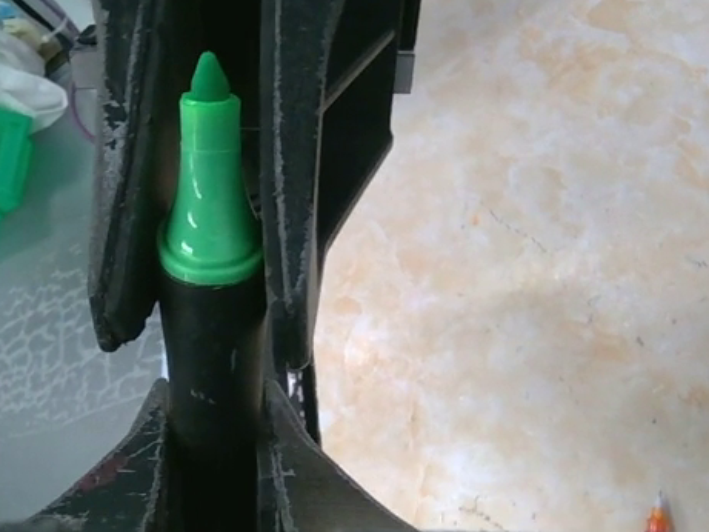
* **sensor-to-surface at x=6, y=117 distance:** 0.77 m.
* **lens-to-surface at x=640, y=123 distance:** 0.42 m.
* **distance camera to the surface at x=297, y=323:** 0.09 m.
* **range to the surface at x=151, y=194:** 0.09 m.
* **the surface at x=566, y=119 camera depth:** 0.45 m.
* **the surface at x=456, y=492 depth value:** 0.38 m.
